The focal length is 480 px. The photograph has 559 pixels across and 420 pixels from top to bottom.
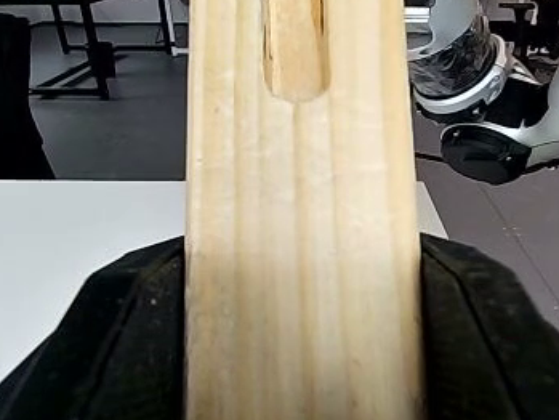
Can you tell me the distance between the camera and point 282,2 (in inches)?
3.61

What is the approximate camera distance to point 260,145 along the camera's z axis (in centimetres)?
8.6

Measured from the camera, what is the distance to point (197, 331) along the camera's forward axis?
0.08 metres

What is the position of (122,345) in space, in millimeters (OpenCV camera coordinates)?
(-20, 17, 63)

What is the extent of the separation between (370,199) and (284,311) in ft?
0.08

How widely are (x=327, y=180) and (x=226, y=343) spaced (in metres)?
0.03

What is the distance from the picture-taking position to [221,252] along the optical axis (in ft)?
0.27

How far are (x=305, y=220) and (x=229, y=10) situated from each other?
0.140 feet

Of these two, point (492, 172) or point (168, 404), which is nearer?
point (168, 404)

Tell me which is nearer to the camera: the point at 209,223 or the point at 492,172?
the point at 209,223

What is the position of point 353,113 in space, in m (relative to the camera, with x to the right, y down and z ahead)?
(0.013, -0.017, 0.086)

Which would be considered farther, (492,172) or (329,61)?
(492,172)

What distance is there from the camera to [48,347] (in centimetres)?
6.1

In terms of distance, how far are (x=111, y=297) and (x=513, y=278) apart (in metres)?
0.06

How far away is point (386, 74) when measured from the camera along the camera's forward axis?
3.45 inches

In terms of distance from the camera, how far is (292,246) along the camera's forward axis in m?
0.08

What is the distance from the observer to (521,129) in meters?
0.36

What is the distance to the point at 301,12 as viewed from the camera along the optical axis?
0.300 ft

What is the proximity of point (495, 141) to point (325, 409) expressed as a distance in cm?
34.1

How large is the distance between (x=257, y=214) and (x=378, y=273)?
23 millimetres

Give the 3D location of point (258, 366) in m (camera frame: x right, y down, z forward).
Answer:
(-0.003, 0.025, 0.078)
